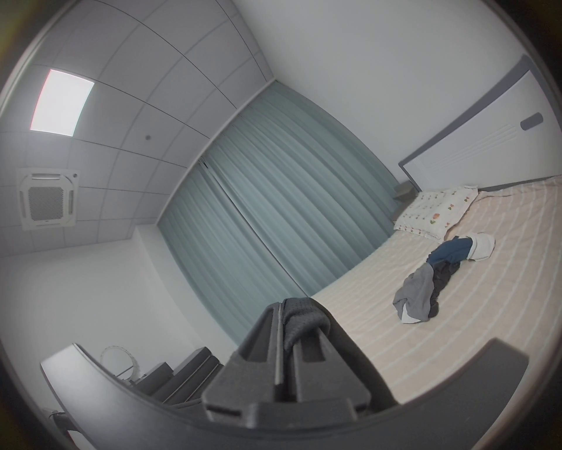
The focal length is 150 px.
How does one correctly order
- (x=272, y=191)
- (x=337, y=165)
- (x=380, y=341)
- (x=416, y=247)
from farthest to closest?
(x=272, y=191) > (x=337, y=165) > (x=416, y=247) > (x=380, y=341)

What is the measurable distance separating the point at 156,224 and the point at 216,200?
1.697m

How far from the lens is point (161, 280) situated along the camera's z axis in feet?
6.530

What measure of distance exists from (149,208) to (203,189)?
114.9 cm

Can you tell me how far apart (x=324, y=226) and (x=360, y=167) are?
79.6 cm

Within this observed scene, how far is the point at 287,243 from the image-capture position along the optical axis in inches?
71.24

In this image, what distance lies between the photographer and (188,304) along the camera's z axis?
2.091 m

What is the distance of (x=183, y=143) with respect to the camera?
1.731 meters

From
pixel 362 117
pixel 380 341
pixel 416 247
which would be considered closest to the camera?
pixel 380 341

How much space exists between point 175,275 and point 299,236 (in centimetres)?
224.4

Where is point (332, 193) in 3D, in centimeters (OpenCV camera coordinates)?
(58.5, -36.0, 164.0)

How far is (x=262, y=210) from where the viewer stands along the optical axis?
1.881 meters

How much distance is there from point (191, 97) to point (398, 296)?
2511 millimetres

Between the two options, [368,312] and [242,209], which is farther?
[242,209]

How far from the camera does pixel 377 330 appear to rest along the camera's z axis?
0.522 metres

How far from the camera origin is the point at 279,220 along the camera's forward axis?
5.977ft

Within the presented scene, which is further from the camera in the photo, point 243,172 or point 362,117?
point 243,172

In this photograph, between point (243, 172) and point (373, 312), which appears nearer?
point (373, 312)

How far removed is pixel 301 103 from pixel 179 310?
137.20 inches

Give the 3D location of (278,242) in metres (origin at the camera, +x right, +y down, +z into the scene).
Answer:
(-0.022, 0.199, 1.840)

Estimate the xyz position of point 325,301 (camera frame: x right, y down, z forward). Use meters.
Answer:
(0.376, 0.633, 1.166)

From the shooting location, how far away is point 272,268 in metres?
1.883

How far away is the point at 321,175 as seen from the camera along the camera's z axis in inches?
65.35
